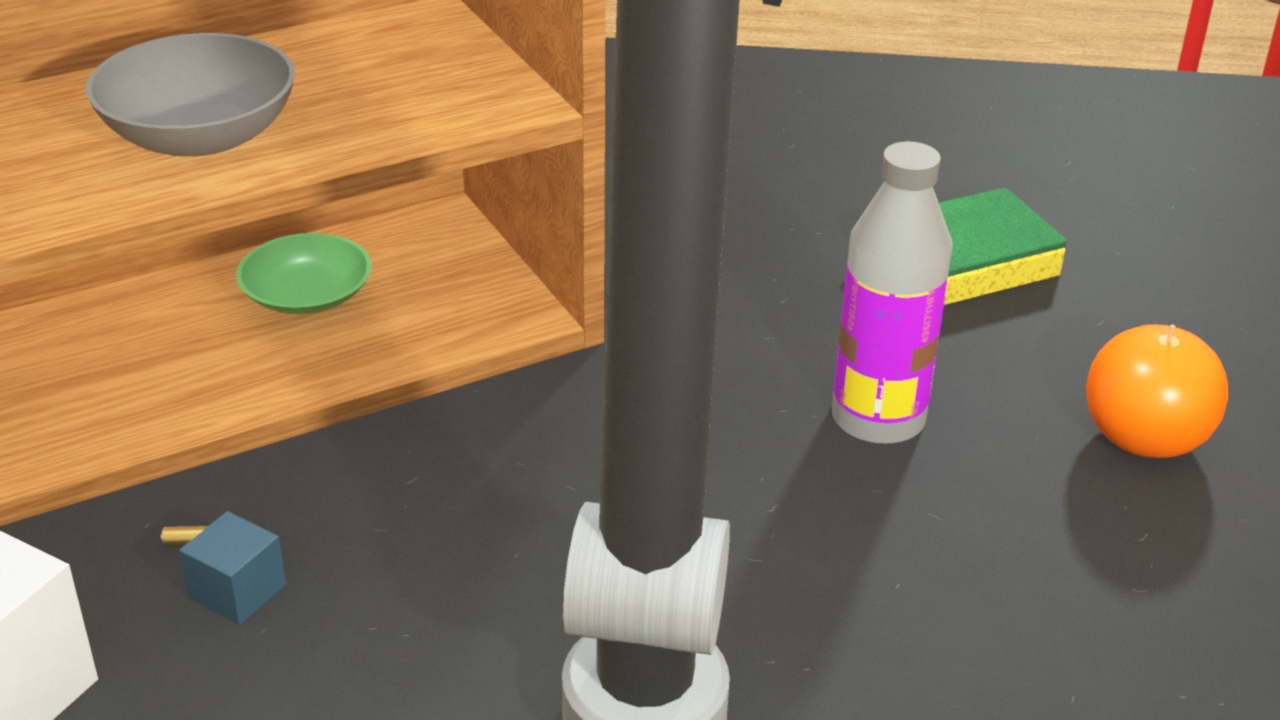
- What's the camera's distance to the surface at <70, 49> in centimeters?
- approx. 99.4 cm
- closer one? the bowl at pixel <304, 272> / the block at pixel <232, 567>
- the block
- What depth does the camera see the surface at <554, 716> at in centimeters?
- approx. 82.5 cm
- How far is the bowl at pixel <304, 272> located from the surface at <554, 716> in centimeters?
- approx. 39.5 cm
